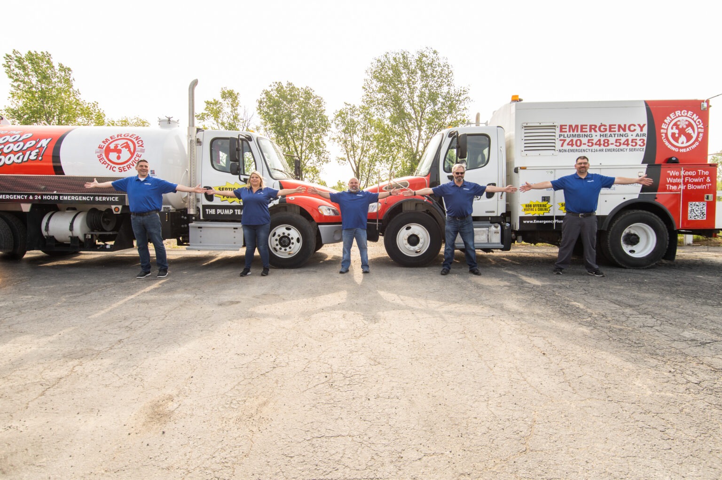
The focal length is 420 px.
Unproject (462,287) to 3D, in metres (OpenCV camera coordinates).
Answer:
(1.55, 0.73, 6.33)

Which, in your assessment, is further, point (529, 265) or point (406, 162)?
point (406, 162)

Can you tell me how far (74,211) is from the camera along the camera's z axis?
337 inches

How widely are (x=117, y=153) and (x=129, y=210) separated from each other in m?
1.18

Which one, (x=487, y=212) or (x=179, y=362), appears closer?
(x=179, y=362)

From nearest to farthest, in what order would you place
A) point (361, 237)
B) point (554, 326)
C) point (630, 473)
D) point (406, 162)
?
point (630, 473) → point (554, 326) → point (361, 237) → point (406, 162)

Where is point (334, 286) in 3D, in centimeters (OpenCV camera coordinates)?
(-41, 73, 647)

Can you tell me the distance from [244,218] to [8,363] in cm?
421

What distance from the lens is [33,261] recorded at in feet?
30.6

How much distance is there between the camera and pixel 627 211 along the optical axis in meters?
7.88

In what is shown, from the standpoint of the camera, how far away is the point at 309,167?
1192 inches

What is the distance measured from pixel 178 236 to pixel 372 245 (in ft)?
19.9

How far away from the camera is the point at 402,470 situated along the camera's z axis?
7.13 ft

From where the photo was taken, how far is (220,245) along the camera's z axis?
830cm

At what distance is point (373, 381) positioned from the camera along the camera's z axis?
3211mm

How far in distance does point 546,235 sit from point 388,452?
700cm

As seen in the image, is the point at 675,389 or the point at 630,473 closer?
the point at 630,473

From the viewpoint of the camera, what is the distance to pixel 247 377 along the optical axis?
10.8 feet

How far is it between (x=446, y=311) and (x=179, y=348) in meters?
2.99

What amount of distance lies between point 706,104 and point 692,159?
1.03 meters

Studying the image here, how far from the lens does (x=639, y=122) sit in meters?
7.80

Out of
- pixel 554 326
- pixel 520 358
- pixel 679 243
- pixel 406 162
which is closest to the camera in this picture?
pixel 520 358

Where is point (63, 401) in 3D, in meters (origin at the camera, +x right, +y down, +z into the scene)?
(-2.09, 1.14, 2.92)
